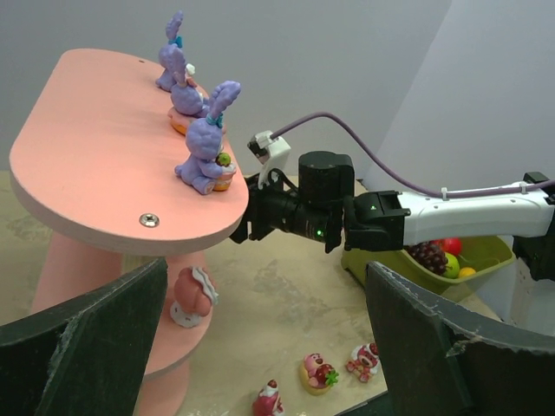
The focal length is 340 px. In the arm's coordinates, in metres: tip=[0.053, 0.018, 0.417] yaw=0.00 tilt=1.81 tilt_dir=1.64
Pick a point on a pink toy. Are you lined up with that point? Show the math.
Pink toy: pixel (195, 294)
Going straight down, the gripper lands at: (234, 345)
Error right in the image ≈ -0.028 m
Error up in the image ≈ 0.124 m
Image right, in the arm's axes = (cos(yaw), sin(yaw)) = (cos(0.00), sin(0.00)) = (1.000, 0.000)
Image up, in the arm's axes = (-sin(yaw), cos(yaw)) = (0.000, 1.000)
Move = error right × image right + error up × image up = -0.028 × (1.000, 0.000) + 0.124 × (0.000, 1.000) = (-0.028, 0.124) m
Goal = tip + move = (0.053, 0.018) + (-0.028, 0.124) = (0.025, 0.142) m
Distance to move = √((-0.028)² + 0.124²) = 0.127 m
Lined up (within 0.02 m)? 0.127 ≥ 0.02, so no
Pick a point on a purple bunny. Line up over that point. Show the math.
Purple bunny: pixel (199, 172)
Going straight down, the gripper lands at: (234, 345)
Error right in the image ≈ -0.048 m
Error up in the image ≈ 0.137 m
Image right, in the arm's axes = (cos(yaw), sin(yaw)) = (cos(0.00), sin(0.00)) = (1.000, 0.000)
Image up, in the arm's axes = (-sin(yaw), cos(yaw)) = (0.000, 1.000)
Move = error right × image right + error up × image up = -0.048 × (1.000, 0.000) + 0.137 × (0.000, 1.000) = (-0.048, 0.137) m
Goal = tip + move = (0.053, 0.018) + (-0.048, 0.137) = (0.005, 0.155) m
Distance to move = √((-0.048)² + 0.137²) = 0.145 m
Lined up already (within 0.02 m)? 0.145 ≥ 0.02, so no
